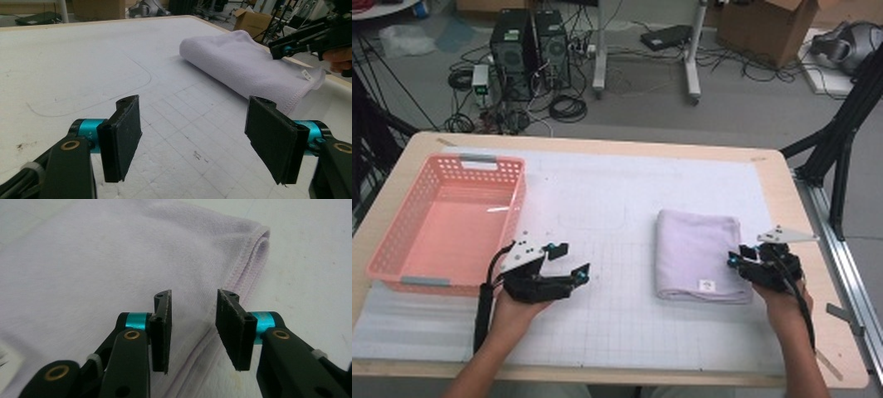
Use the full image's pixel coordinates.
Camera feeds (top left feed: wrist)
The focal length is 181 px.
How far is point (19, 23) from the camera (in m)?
1.669
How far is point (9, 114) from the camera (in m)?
0.164
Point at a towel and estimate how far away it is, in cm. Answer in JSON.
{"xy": [244, 62], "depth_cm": 26.2}
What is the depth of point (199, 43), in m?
0.284
